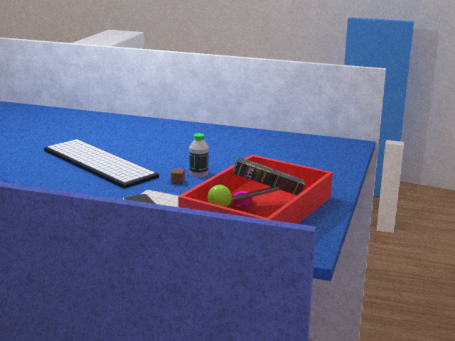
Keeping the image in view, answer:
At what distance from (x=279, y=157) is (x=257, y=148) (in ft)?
0.370

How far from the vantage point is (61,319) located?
55.30 inches

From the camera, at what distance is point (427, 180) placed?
440.3cm

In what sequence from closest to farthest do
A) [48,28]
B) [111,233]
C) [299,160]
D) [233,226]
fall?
[233,226], [111,233], [299,160], [48,28]

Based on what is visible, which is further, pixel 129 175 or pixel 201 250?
pixel 129 175

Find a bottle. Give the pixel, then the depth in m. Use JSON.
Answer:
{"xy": [198, 157], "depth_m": 2.112}

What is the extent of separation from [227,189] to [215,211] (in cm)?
8.8

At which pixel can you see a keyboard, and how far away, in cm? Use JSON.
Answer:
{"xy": [102, 163], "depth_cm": 218.0}

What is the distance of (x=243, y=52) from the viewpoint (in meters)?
4.617

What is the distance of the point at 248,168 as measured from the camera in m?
1.905

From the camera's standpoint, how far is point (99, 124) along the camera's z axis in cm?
260.9

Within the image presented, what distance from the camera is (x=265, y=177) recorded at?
1.913 metres

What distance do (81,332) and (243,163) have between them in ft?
2.265

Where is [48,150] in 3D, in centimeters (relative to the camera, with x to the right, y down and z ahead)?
(-57.9, -6.6, 230.2)

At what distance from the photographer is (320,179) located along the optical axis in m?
1.931

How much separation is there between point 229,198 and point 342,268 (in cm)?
102.3

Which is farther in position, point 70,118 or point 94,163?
point 70,118

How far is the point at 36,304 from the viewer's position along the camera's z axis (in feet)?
4.626

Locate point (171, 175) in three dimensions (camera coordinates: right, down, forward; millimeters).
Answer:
(-163, 16, 2072)
